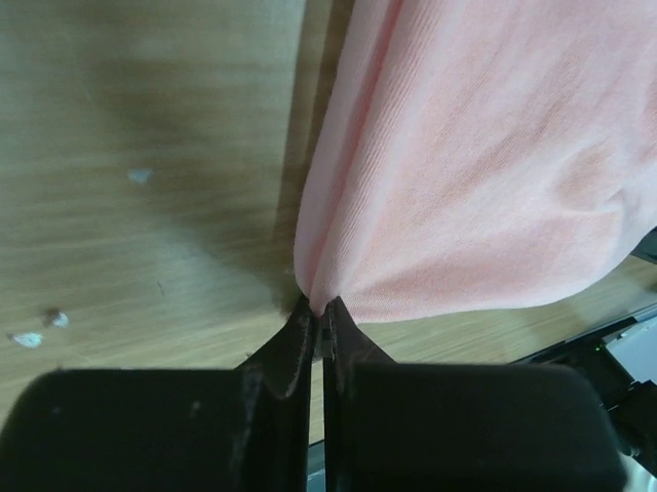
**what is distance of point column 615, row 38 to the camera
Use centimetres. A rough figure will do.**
The depth is 11 cm.

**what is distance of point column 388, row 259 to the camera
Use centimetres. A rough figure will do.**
The depth is 14 cm.

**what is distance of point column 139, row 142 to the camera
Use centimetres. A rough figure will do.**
The depth is 8 cm.

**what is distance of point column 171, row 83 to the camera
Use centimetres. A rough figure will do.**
The depth is 7 cm.

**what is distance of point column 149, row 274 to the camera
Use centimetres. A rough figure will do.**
The depth is 11 cm.

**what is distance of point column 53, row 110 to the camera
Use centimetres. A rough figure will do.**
The depth is 7 cm.

